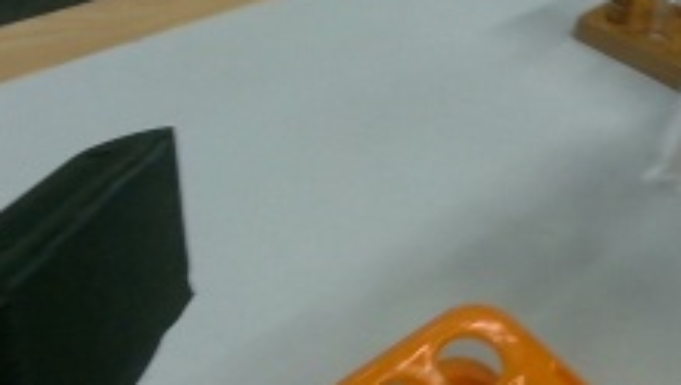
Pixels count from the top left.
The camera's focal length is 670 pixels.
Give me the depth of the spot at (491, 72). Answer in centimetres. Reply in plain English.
The camera is separated from the spot at (491, 72) by 36.9 cm.
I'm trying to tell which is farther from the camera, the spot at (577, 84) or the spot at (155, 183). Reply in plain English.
Given the spot at (577, 84) and the spot at (155, 183), the farther one from the lens is the spot at (577, 84).
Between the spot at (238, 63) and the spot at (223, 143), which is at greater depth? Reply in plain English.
Between the spot at (238, 63) and the spot at (223, 143), the more distant from the lens is the spot at (238, 63).
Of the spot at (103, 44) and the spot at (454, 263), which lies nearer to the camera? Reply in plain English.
Between the spot at (454, 263) and the spot at (103, 44), the nearer to the camera turns out to be the spot at (454, 263).
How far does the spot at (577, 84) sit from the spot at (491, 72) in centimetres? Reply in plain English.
distance from the spot at (491, 72) to the spot at (577, 84) is roughly 4.9 cm
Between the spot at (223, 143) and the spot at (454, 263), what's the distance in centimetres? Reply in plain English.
Measured in 3D, the distance from the spot at (223, 143) to the spot at (454, 263) is 12.7 cm.
